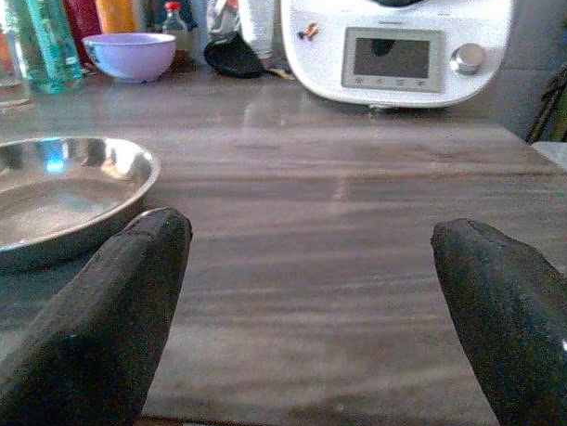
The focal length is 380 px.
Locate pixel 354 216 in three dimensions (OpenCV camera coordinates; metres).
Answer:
(0.047, 0.002, 0.254)

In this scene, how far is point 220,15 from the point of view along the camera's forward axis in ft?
2.180

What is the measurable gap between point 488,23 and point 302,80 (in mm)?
237

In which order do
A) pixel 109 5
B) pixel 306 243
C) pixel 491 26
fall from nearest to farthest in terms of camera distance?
pixel 306 243 < pixel 491 26 < pixel 109 5

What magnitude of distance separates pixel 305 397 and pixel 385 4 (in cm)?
49.4

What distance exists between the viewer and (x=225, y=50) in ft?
2.109

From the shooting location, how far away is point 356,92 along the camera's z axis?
0.462 metres

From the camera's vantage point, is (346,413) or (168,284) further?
(346,413)

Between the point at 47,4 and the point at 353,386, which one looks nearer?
the point at 353,386

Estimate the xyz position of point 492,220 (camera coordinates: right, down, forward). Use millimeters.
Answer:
(142, 5, 256)

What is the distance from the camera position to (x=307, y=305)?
18.1cm

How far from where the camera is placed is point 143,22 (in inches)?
26.95

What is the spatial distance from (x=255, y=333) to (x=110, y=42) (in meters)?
0.639

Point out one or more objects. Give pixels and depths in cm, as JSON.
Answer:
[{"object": "steel plate", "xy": [54, 188], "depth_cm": 26.6}]

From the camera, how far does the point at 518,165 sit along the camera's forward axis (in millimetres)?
340

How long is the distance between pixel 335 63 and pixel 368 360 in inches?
15.91

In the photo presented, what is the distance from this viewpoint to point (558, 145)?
0.410 m

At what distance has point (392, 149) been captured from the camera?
367mm
